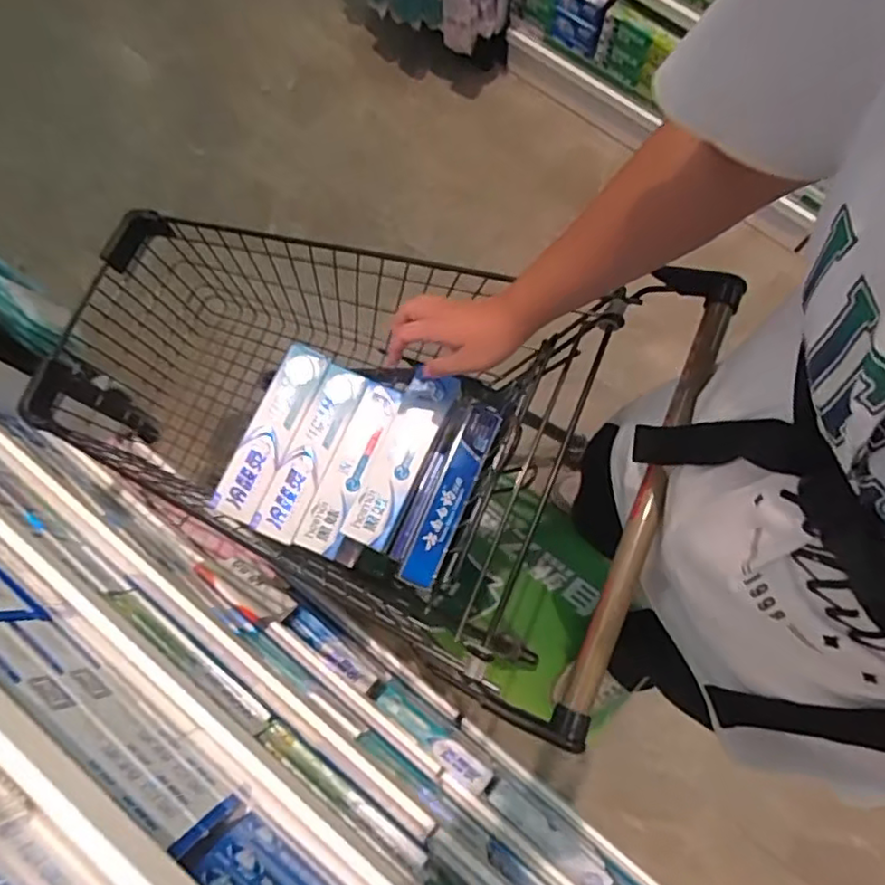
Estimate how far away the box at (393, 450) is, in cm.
77.5
